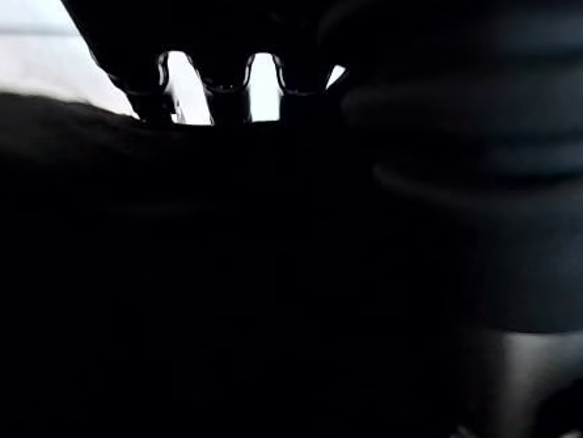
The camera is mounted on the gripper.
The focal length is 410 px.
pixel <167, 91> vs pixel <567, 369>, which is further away pixel <167, 91>
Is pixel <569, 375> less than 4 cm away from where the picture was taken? No.
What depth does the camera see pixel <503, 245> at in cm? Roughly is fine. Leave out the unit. 5
